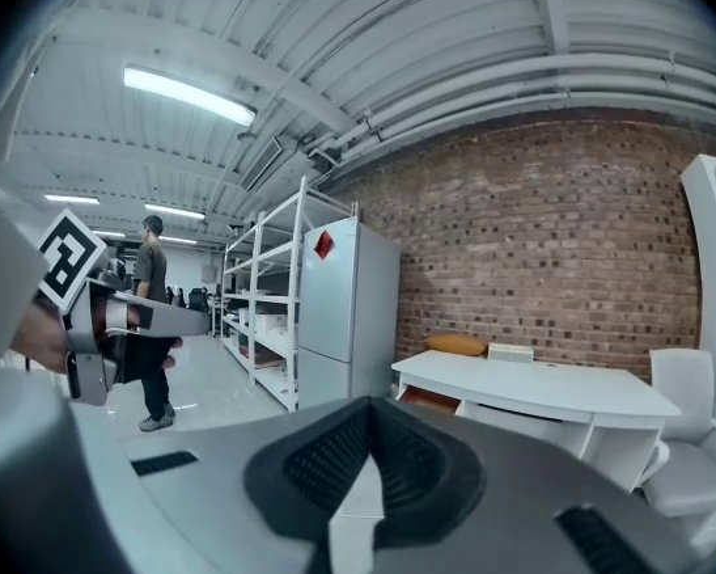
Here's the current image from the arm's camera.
So how far away from us is pixel (199, 256) in this picture, in feet? 17.3 feet
Looking at this photo, what's the depth of pixel (200, 353), in feet? 9.3 feet
Estimate, in the real 3D scene, the distance from pixel (200, 353) to pixel (331, 285). Answer in feet. 10.6 feet
Could you work out the distance between pixel (203, 184) and pixel (199, 256), in feet? 10.8 feet
Estimate the distance between the camera and pixel (389, 156). Answer in feet. 6.1 feet
